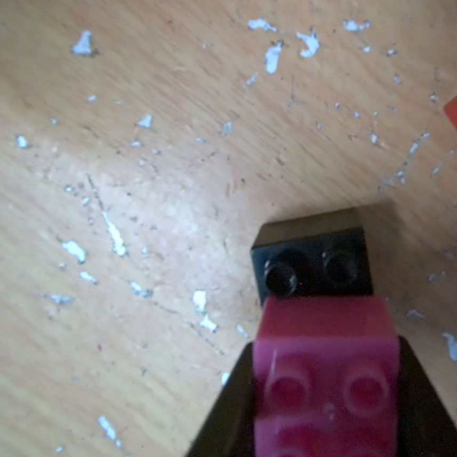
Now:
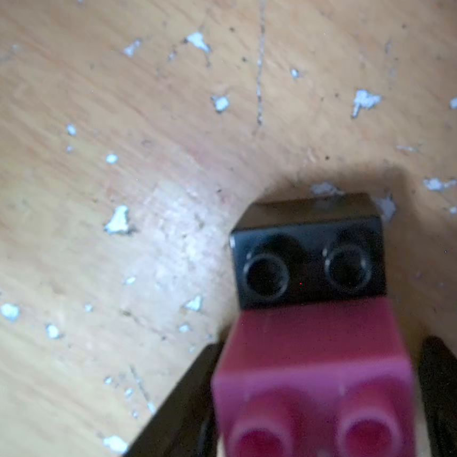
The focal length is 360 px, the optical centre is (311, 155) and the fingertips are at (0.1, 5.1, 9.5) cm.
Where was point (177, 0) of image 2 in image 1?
out of view
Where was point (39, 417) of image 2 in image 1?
[7, 220]
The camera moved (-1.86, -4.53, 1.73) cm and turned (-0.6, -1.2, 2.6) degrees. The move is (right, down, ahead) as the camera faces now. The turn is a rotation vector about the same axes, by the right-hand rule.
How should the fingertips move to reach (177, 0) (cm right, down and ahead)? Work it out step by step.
Same point in image 1: out of view, so can't triangulate
Estimated depth ≈ 8.7 cm
Right of the camera ≈ -3.2 cm
Down from the camera ≈ -3.5 cm
Offset = (right, down, depth) - fingertips = (-3.2, -3.5, 8.7) - (0.1, 5.1, 9.5) = (-3.3, -8.6, -0.8) cm
Between the fingers? no
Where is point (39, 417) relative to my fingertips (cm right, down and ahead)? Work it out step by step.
Same point in image 1: (7, 220)
Lens distortion: small
Without the rotation = (7, 220) rotated by (0.6, 1.2, -2.6) degrees = (23, 228)
Shift in y = 228 - 417 = -189 px
Pixels from centre = 228 - 155 = 73 px
Depth = (focal length * move down - pixels from centre * move ahead) / shift = (360 * (-4.53) - 73 * 1.73) / (-189) = (-1630.8 - 126.29) / (-189) = -1757.09 / (-189) = 9.3 cm
Right of the camera ≈ -7.1 cm
Down from the camera ≈ 6.3 cm
Offset = (right, down, depth) - fingertips = (-7.1, 6.3, 9.3) - (0.1, 5.1, 9.5) = (-7.2, 1.2, -0.2) cm
Between the fingers? no
